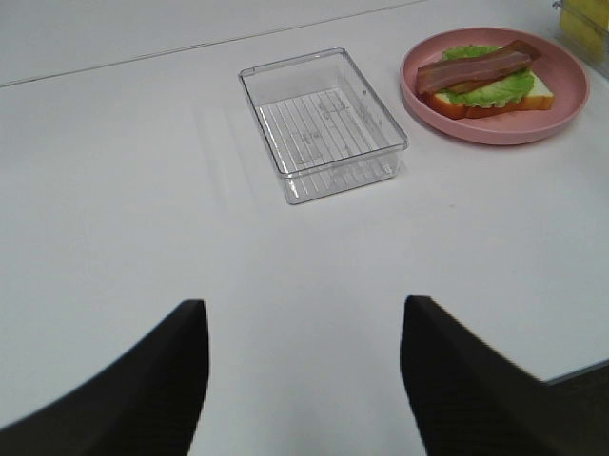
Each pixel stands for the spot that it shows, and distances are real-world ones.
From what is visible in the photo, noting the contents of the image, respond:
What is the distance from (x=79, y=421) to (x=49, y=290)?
408 mm

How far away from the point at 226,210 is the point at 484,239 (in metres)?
0.250

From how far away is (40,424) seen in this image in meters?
0.067

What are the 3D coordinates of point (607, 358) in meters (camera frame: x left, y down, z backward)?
(-0.231, 0.115, -0.358)

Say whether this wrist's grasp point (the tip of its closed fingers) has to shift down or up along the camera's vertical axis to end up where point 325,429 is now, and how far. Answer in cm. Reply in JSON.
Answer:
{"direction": "down", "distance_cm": 12.5}

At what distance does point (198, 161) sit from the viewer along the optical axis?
52.7cm

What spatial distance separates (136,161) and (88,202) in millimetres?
70

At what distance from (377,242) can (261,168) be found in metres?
0.157

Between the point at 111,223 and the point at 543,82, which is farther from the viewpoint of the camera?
the point at 543,82

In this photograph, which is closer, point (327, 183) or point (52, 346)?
point (52, 346)

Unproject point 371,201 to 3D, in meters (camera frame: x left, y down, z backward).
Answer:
(-0.070, -0.005, -0.474)

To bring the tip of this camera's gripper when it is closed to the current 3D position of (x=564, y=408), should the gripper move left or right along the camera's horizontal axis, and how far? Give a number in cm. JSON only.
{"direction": "right", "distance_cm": 3.9}

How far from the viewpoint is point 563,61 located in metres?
0.567

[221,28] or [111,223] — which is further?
[221,28]

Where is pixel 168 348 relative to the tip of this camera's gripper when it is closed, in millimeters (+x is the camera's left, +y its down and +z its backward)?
(26, -4, 30)

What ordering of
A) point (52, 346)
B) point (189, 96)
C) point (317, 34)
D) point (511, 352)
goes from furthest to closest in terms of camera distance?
point (317, 34), point (189, 96), point (52, 346), point (511, 352)

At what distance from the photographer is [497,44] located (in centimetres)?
61.7

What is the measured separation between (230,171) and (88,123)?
206 mm

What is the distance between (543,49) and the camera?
23.08 inches

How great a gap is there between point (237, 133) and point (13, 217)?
0.818 ft

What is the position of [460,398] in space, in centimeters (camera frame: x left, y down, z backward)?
(-2.8, 3.4, -8.4)

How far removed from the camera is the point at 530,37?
1.954ft

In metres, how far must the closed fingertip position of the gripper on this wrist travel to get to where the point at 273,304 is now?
0.286

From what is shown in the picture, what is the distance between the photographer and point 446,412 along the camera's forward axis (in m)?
0.091

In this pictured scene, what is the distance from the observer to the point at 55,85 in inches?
25.17

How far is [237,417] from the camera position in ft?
1.121

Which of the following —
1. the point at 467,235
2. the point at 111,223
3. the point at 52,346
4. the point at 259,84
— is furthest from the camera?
the point at 259,84
